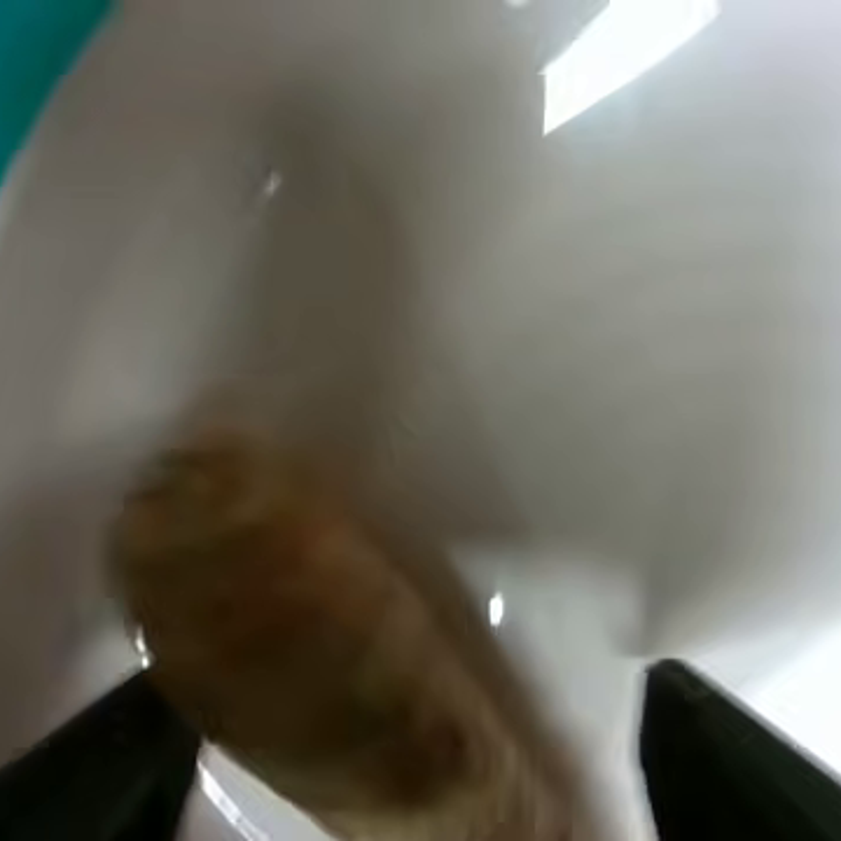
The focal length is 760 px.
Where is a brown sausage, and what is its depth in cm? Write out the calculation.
Position in the image: (318, 631)
Edge pixels: (236, 757), (421, 600)
Size in the image = sqrt((421 - 236)^2 + (757 - 600)^2) = 243 px
True size: about 2.8 cm
Depth = focal length * true size / size in the image = 760 * 2.8 / 243 = 8.8 cm
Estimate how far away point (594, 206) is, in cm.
8.4
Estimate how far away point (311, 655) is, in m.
0.085
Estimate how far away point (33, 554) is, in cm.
8.7
